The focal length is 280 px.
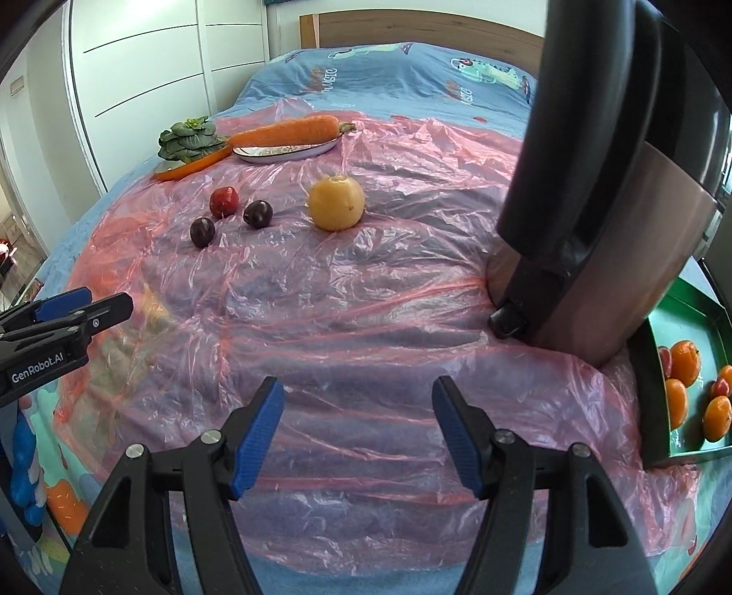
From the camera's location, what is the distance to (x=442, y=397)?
0.102m

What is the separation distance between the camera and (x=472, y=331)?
0.166m

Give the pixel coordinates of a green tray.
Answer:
(696, 316)

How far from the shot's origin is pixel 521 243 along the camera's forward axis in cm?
8.8

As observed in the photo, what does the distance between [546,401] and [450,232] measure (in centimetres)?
16.1

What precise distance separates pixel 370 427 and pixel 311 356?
0.054 metres

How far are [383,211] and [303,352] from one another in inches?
6.23

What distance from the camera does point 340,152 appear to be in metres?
0.352

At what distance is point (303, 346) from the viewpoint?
16.7 centimetres

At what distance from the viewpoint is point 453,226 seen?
235 millimetres

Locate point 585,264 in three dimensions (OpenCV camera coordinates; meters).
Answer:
(0.121, -0.023, 0.111)

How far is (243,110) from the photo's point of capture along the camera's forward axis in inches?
27.95

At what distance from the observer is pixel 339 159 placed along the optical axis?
329 mm

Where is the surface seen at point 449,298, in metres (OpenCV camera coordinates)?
(0.064, -0.006, 0.188)

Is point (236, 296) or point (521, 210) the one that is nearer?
point (521, 210)

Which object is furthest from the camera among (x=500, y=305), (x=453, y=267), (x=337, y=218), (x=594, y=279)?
(x=337, y=218)

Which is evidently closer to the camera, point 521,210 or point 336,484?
point 521,210

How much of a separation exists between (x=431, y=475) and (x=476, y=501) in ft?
0.094
